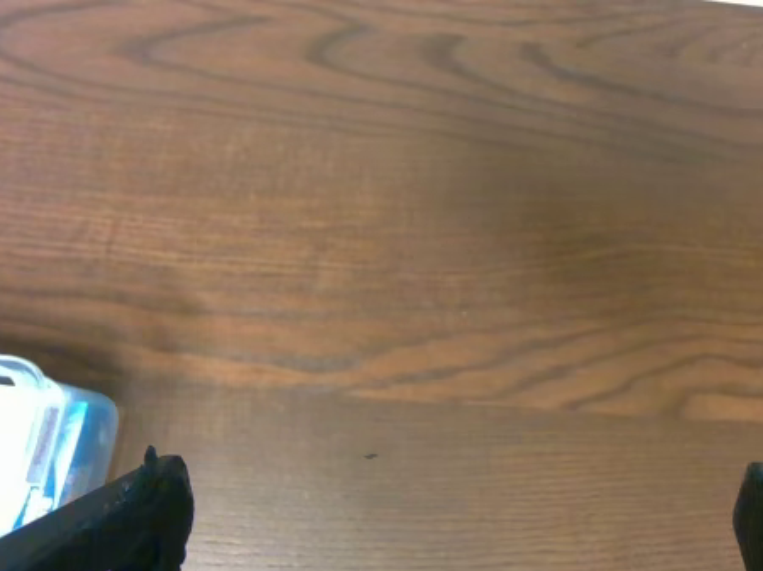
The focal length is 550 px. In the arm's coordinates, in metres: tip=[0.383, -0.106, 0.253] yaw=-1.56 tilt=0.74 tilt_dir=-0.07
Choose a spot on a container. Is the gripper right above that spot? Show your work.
Container: pixel (21, 431)
Where the gripper would land: (435, 483)
Offset right in the picture: about -0.215 m
Offset up in the picture: about 0.024 m
Picture right, in the arm's axes = (cos(yaw), sin(yaw)) = (cos(-1.56), sin(-1.56)) = (0.011, -1.000)
Picture up, in the arm's axes = (-sin(yaw), cos(yaw)) = (1.000, 0.011)
Move = offset right * picture right + offset up * picture up = -0.215 * (0.011, -1.000) + 0.024 * (1.000, 0.011) = (0.022, 0.215) m
New position = tip + move = (0.383, -0.106) + (0.022, 0.215) = (0.405, 0.109) m
Length of the move = sqrt(0.022^2 + 0.215^2) = 0.216 m
Lined up (within 0.02 m)? 0.216 >= 0.02, so no
